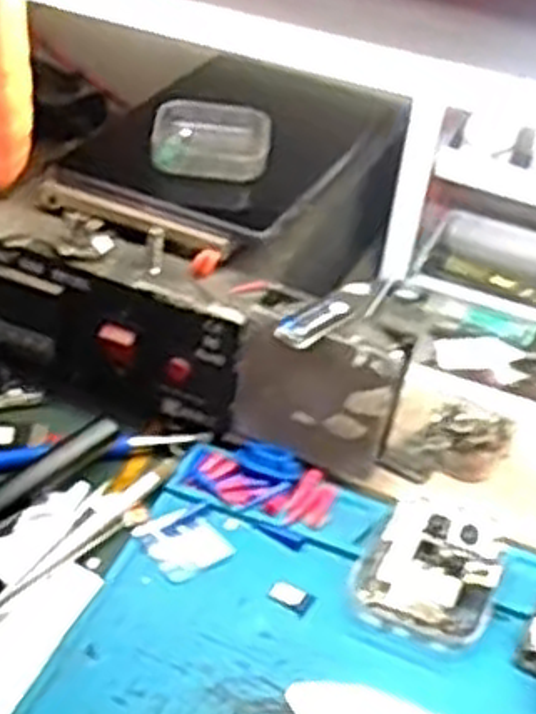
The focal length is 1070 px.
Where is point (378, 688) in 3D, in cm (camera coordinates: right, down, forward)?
(4.7, 14.3, 46.1)

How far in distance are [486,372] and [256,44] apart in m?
0.24

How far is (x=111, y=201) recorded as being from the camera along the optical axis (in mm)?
588

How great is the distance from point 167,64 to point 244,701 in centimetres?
43.5

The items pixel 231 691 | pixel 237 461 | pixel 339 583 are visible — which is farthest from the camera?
pixel 237 461

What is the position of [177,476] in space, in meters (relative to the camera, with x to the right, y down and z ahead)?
(-0.047, 0.062, 0.551)

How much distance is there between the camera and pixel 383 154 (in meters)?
0.67

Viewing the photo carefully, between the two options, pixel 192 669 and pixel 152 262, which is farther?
pixel 152 262

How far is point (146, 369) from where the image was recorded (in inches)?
22.32

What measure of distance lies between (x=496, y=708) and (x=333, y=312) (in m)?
0.20

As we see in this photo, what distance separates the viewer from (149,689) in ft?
1.48

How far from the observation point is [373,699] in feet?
1.50

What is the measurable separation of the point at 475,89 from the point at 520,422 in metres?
0.20

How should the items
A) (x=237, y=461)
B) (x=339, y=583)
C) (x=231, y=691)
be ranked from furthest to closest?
(x=237, y=461)
(x=339, y=583)
(x=231, y=691)

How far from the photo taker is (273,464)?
1.821 feet

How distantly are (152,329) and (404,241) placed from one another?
0.746 feet

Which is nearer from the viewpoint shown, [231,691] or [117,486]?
[231,691]

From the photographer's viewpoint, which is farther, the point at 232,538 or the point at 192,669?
the point at 232,538

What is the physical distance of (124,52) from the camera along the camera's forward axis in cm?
68.8

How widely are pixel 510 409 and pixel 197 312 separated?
8.12 inches

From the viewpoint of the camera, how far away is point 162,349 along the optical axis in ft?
1.83

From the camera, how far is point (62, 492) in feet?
1.73

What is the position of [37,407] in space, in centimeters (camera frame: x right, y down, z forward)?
(-12.9, 2.9, 59.5)
